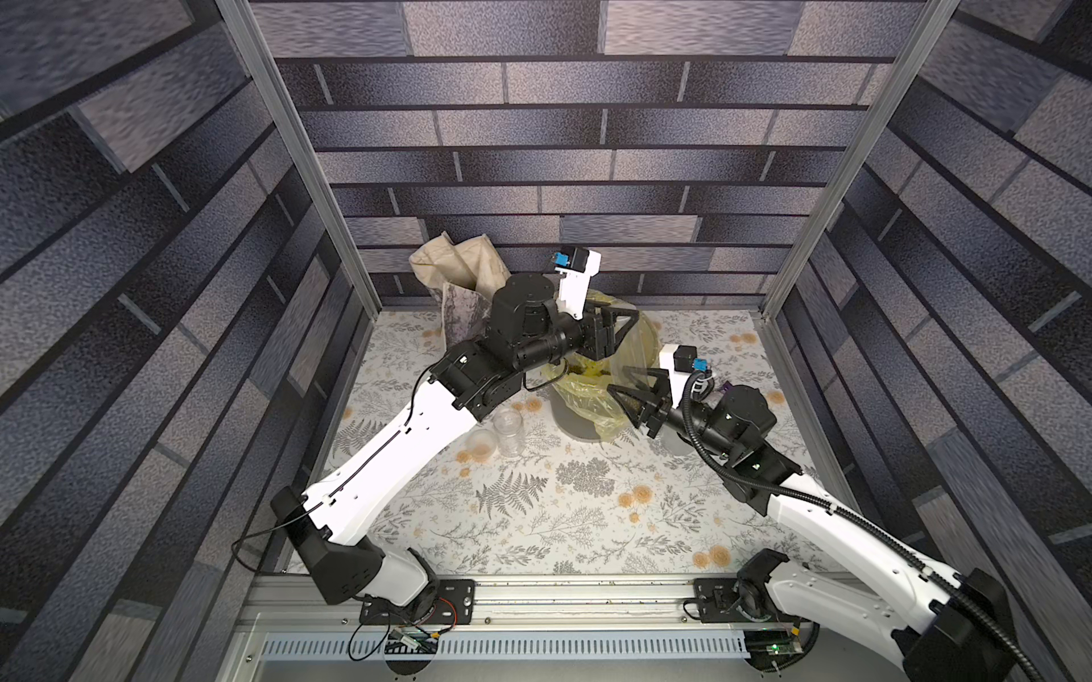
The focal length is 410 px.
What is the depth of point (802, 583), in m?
0.595
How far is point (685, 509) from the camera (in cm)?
86.4
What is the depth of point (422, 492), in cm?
88.6
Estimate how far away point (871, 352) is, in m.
0.872
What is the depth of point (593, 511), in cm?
86.3
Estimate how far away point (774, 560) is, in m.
0.672
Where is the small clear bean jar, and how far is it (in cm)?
(512, 440), 93.9 cm
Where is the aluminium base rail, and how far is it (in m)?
(760, 593), 0.655 m
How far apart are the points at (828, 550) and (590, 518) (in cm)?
45.1
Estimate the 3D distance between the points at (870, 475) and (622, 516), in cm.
54.2
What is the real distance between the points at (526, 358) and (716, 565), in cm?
61.2
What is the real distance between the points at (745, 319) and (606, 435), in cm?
72.2
